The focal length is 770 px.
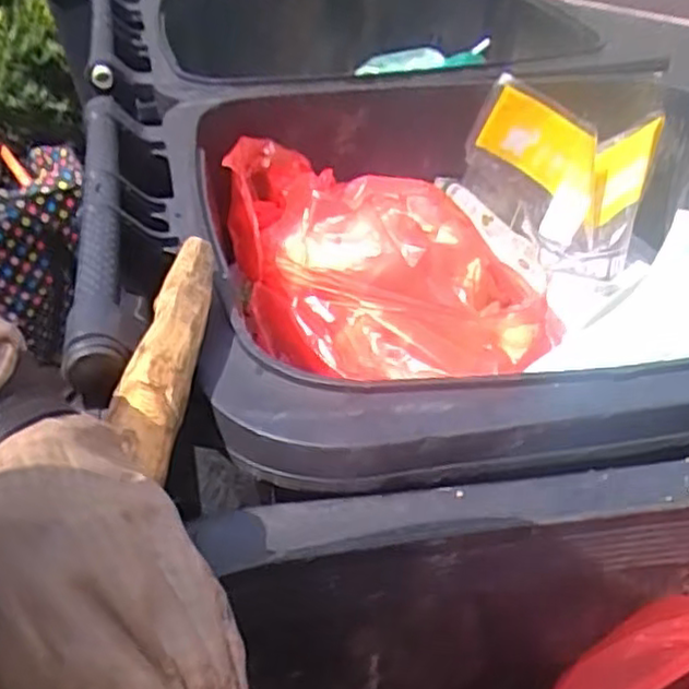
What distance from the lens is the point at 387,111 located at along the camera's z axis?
2.611ft

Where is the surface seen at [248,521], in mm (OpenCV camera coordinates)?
(-48, 89, 384)

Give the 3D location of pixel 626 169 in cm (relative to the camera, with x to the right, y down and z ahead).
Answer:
(31.1, -19.3, 85.0)

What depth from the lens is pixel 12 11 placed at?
191.0cm

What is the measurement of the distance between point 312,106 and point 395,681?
551mm

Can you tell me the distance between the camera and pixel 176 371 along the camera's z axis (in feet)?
1.305

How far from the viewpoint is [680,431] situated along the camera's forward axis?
428 millimetres

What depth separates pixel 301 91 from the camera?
0.810 m

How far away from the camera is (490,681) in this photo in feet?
1.488

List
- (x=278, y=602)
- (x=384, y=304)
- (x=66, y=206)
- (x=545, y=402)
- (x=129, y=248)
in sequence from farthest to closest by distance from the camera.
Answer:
(x=66, y=206)
(x=384, y=304)
(x=129, y=248)
(x=545, y=402)
(x=278, y=602)

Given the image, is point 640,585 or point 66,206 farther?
point 66,206

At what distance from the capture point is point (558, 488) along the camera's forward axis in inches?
15.54

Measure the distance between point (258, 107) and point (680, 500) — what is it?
1.803 ft

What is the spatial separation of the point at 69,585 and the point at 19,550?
0.067 ft

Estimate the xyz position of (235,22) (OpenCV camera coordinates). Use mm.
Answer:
(-146, -431, 1048)

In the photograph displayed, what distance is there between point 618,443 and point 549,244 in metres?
0.483

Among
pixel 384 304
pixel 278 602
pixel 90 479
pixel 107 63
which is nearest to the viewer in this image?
pixel 90 479

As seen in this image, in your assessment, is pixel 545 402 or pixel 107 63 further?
pixel 107 63

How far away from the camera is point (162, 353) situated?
399 mm

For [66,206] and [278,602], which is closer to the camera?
[278,602]

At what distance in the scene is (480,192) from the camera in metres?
0.899

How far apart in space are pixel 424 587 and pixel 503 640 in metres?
0.079

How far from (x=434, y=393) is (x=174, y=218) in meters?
0.262
